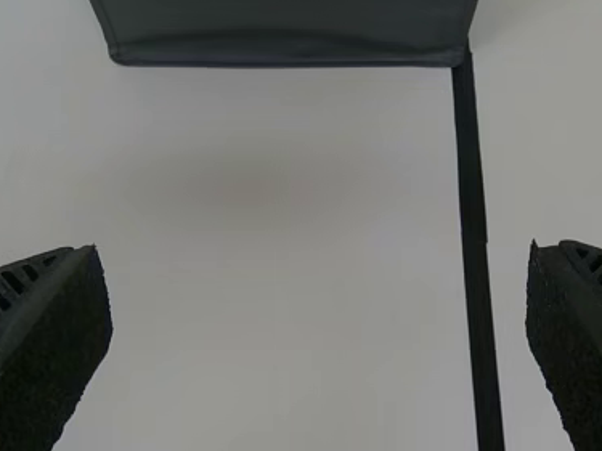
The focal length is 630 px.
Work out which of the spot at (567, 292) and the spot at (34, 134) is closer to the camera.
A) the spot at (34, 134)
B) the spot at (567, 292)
B
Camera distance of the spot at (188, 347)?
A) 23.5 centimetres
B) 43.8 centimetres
B
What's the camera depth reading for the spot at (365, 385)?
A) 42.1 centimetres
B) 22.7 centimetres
A
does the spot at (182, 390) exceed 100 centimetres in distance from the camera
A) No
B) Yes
A
